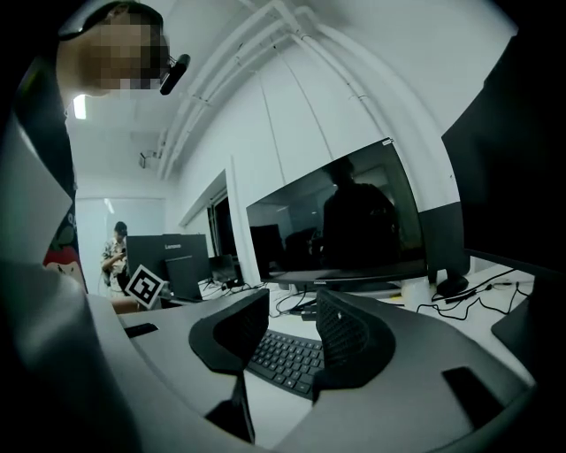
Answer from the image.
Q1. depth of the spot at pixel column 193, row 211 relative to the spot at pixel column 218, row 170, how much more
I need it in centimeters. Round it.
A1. From the viewpoint, the spot at pixel column 193, row 211 is farther than the spot at pixel column 218, row 170 by approximately 68 cm.

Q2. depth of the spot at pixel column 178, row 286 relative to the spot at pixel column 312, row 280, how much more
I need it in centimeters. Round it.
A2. From the viewpoint, the spot at pixel column 178, row 286 is farther than the spot at pixel column 312, row 280 by approximately 11 cm.

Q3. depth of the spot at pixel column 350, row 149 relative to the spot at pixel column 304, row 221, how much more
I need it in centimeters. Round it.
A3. From the viewpoint, the spot at pixel column 350, row 149 is farther than the spot at pixel column 304, row 221 by approximately 11 cm.

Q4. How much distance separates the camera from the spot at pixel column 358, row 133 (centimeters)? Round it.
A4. The range from the camera to the spot at pixel column 358, row 133 is 51 cm.

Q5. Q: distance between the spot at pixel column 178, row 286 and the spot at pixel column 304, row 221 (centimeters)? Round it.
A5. Measured in 3D, the distance from the spot at pixel column 178, row 286 to the spot at pixel column 304, row 221 is 72 cm.

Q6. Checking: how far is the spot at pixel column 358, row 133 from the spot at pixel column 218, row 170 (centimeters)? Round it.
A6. The 3D distance between the spot at pixel column 358, row 133 and the spot at pixel column 218, row 170 comes to 124 cm.

